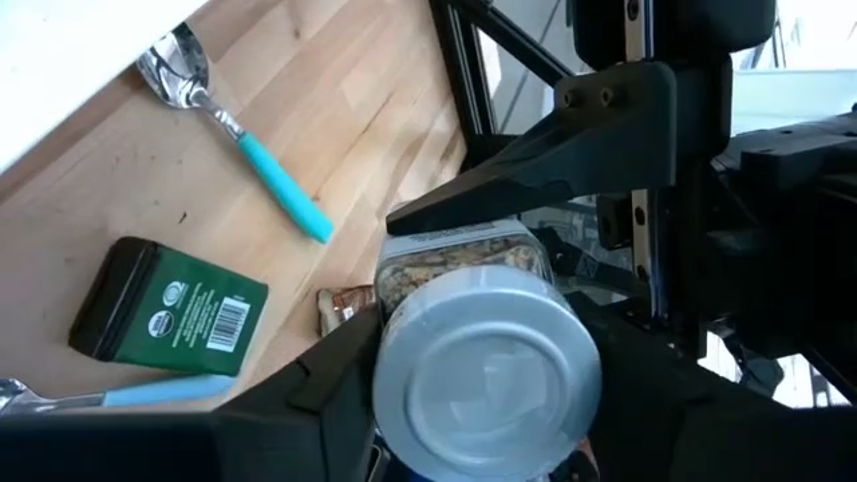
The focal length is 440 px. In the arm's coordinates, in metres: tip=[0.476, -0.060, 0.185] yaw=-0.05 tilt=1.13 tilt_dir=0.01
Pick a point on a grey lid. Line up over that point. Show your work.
Grey lid: at (485, 382)
Where the gripper would land: (54, 233)
Gap right in the image ≈ -0.028 m (as if seen from straight overhead; perspective puts the point's pixel right of the landing spot)
Gap up in the image ≈ 0.003 m
Image right, in the arm's axes = (cos(yaw), sin(yaw)) = (cos(-0.05), sin(-0.05)) = (0.999, -0.050)
Image up, in the arm's axes = (-sin(yaw), cos(yaw)) = (0.050, 0.999)
Move = gap right × image right + gap up × image up = -0.028 × (0.999, -0.050) + 0.003 × (0.050, 0.999) = (-0.028, 0.004) m
New position = tip + move = (0.476, -0.060) + (-0.028, 0.004) = (0.448, -0.056) m
Distance to move = √((-0.028)² + 0.004²) = 0.028 m
Already lined up (within 0.02 m)? 0.028 ≥ 0.02, so no
